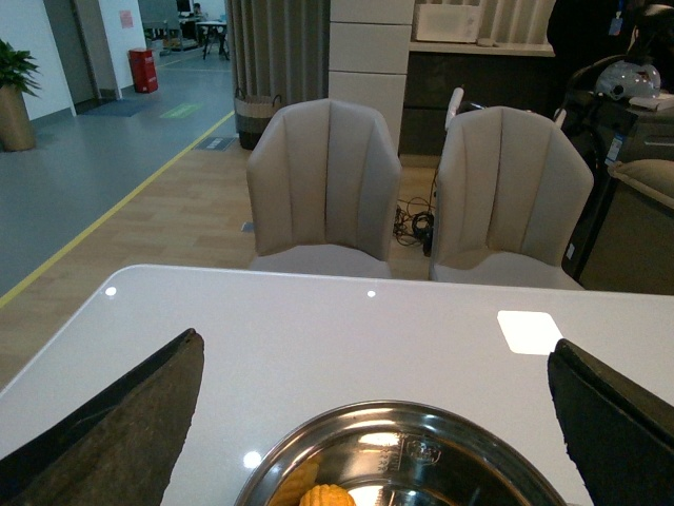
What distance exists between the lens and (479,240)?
147.2 centimetres

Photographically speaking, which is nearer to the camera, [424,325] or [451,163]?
[424,325]

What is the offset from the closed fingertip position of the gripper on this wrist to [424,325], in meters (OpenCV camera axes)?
(0.135, 0.085, 0.574)

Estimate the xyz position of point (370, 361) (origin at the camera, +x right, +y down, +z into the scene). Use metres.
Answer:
(0.050, 0.147, 0.607)

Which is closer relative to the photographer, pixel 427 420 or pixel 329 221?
pixel 427 420

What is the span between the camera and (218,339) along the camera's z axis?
2.099ft

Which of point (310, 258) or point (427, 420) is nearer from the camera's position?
point (427, 420)

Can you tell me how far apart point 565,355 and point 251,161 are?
1311 millimetres

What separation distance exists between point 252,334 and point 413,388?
255mm

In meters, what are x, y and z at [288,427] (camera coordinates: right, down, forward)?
(-0.057, 0.203, 0.505)

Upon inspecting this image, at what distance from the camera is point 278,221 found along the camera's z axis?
143.1 cm

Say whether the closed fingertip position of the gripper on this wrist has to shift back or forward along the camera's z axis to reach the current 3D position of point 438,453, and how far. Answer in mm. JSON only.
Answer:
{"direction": "forward", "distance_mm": 245}

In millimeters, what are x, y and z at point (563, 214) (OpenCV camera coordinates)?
(721, -140, 1315)

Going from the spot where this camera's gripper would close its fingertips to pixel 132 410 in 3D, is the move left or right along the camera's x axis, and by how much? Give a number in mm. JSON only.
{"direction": "left", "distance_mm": 43}

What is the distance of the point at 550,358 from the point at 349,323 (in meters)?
0.584

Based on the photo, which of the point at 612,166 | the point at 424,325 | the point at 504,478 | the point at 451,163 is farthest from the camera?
the point at 612,166

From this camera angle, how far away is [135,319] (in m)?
0.676

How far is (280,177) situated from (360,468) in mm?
1136

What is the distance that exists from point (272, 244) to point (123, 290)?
0.727m

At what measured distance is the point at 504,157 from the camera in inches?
53.21

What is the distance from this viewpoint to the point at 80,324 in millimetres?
663

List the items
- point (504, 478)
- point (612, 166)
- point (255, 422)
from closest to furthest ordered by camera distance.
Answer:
point (504, 478), point (255, 422), point (612, 166)

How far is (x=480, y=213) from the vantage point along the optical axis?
1417 mm

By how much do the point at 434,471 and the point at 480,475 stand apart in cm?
3.9

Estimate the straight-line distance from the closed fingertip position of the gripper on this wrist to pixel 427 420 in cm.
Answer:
27.5

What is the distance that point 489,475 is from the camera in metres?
0.326

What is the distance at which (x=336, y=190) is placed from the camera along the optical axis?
1428mm
